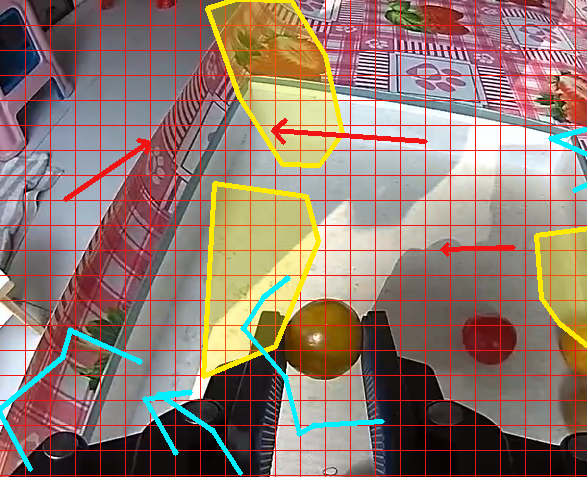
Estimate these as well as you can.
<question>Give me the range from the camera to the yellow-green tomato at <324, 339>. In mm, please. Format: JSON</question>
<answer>{"result_mm": 111}</answer>
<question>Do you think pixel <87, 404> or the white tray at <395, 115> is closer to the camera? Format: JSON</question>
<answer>{"result": "pixel <87, 404>"}</answer>
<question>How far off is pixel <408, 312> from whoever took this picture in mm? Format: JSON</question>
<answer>{"result_mm": 203}</answer>
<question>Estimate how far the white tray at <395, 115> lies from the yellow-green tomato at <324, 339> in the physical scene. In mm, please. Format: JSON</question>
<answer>{"result_mm": 192}</answer>
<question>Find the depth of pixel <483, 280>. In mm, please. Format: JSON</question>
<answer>{"result_mm": 213}</answer>
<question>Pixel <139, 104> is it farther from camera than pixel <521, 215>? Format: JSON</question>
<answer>{"result": true}</answer>
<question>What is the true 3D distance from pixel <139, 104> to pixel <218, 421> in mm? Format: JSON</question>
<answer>{"result_mm": 1366}</answer>
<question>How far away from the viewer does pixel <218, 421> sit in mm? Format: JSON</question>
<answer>{"result_mm": 76}</answer>
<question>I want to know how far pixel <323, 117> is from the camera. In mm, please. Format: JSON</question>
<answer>{"result_mm": 278}</answer>
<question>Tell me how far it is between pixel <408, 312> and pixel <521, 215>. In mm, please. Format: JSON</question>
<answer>{"result_mm": 98}</answer>
